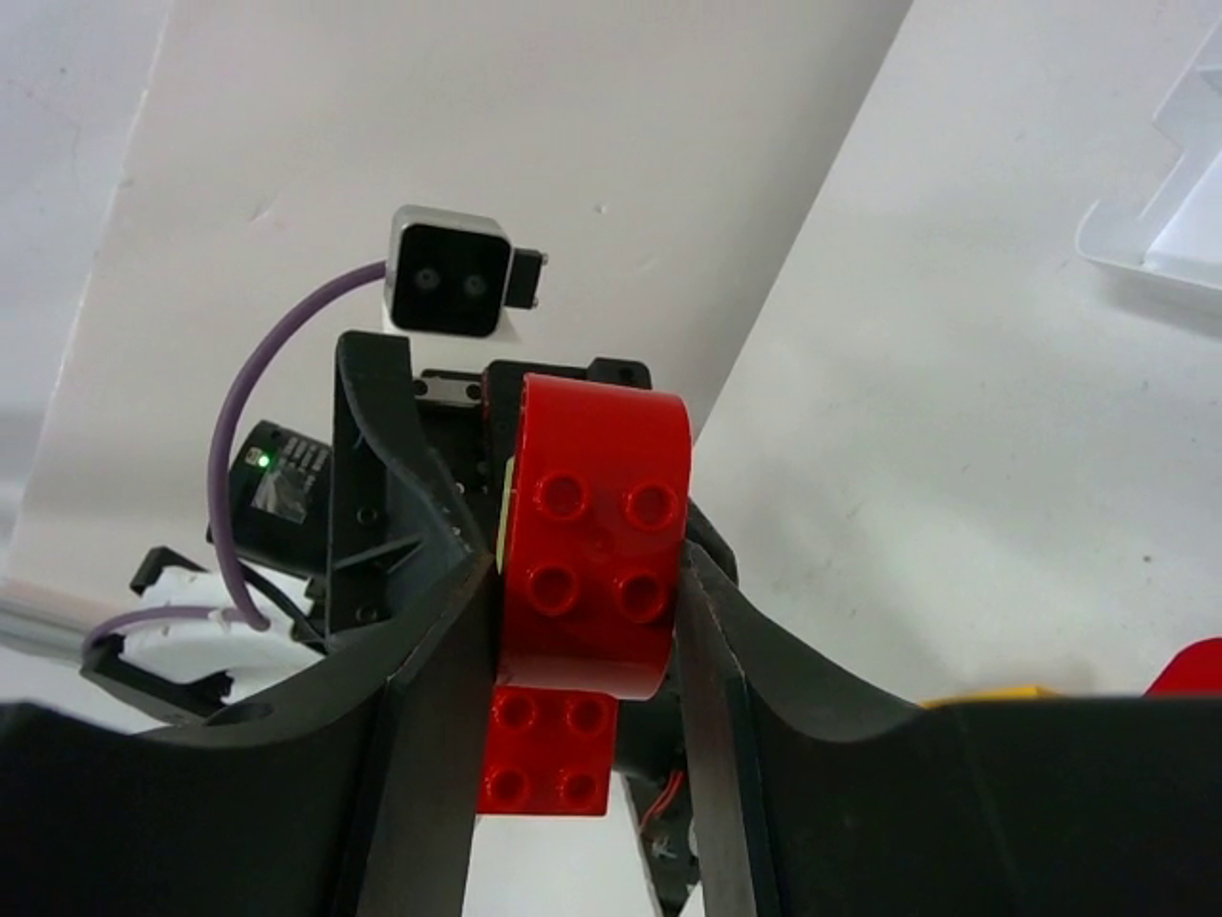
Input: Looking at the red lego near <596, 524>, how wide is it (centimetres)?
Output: 3.1 cm
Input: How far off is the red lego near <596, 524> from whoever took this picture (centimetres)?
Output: 13.6 cm
